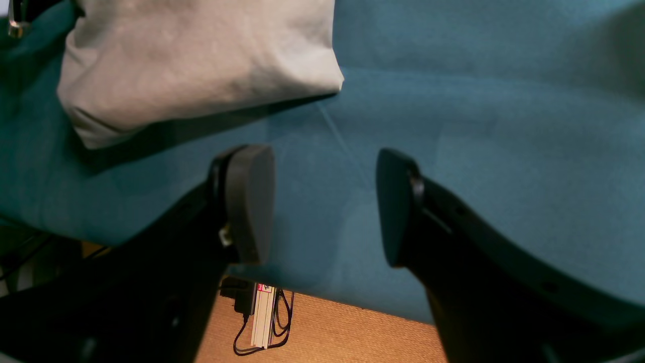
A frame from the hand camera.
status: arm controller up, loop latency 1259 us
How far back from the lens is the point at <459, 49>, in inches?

7.3 inches

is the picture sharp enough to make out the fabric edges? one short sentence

Yes, the fabric edges are reasonably clear.

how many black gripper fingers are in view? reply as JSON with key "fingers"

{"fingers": 2}

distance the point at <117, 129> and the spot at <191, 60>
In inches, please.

3.2 inches

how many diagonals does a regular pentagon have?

five diagonals

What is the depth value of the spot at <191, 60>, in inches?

7.4 inches

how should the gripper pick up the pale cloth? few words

pinch an edge and lift gently

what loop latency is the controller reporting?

1259 us

